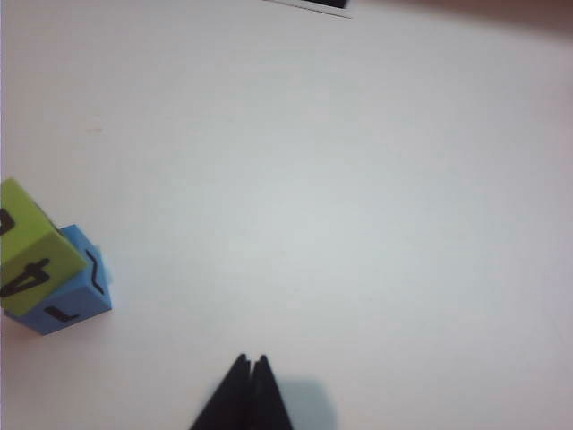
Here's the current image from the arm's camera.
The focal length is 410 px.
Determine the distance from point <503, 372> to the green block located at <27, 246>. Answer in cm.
31.8
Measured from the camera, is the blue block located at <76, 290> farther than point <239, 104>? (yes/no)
no
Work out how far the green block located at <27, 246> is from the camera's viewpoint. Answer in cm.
22.6
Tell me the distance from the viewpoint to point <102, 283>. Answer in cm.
30.7
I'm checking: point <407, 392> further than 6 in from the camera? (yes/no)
yes
